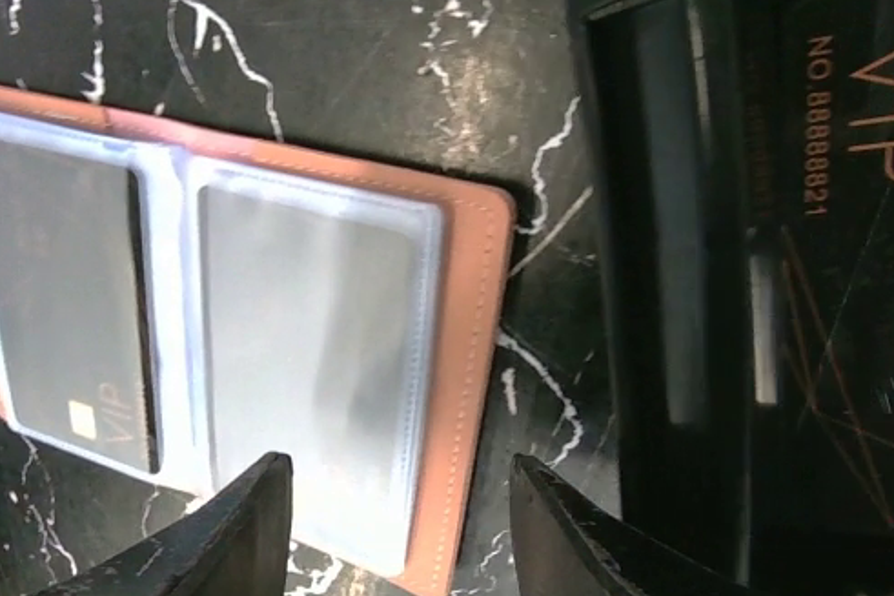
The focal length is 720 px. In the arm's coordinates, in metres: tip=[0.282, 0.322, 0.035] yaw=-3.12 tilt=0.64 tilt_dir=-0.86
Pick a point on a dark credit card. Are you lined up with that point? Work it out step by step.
Dark credit card: at (59, 214)
Going straight down, the gripper lands at: (427, 451)
Error right in the picture ≈ -0.096 m
Error up in the picture ≈ 0.048 m
Picture right, in the arm's axes = (cos(yaw), sin(yaw)) = (cos(-3.12), sin(-3.12)) = (-1.000, -0.022)
Picture up, in the arm's axes = (-sin(yaw), cos(yaw)) = (0.022, -1.000)
Move = error right × picture right + error up × picture up = -0.096 × (-1.000, -0.022) + 0.048 × (0.022, -1.000) = (0.097, -0.046) m
Goal = tip + move = (0.282, 0.322) + (0.097, -0.046) = (0.379, 0.276) m
Length of the move = √(0.097² + (-0.046)²) = 0.107 m
Lined up (within 0.02 m)? 0.107 ≥ 0.02, so no
